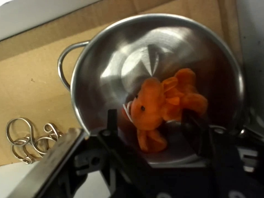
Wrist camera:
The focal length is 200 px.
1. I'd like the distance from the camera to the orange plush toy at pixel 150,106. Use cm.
About 15.6 cm
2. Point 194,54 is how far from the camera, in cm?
About 16.4 cm
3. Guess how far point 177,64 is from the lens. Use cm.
About 17.3 cm
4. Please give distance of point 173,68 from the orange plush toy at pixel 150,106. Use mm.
About 43 mm
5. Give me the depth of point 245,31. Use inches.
About 5.9 in
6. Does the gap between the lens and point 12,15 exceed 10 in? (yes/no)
No
